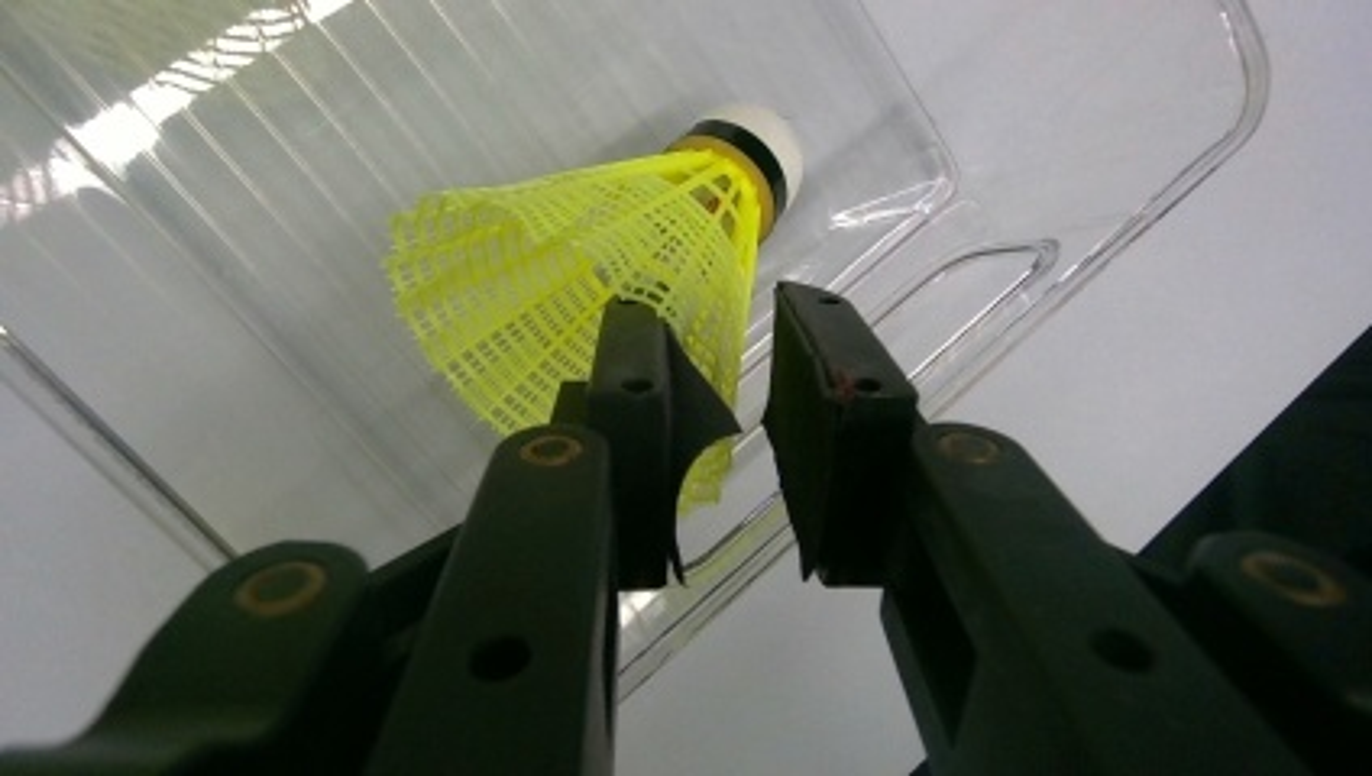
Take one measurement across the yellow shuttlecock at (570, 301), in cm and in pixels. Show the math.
Actual size: about 6.4 cm
Edge pixels: (422, 345), (754, 248)
Size in the image = sqrt((754 - 422)^2 + (345 - 248)^2) = 346 px
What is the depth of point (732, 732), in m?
0.18
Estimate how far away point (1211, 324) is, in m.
0.21
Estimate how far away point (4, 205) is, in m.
0.13
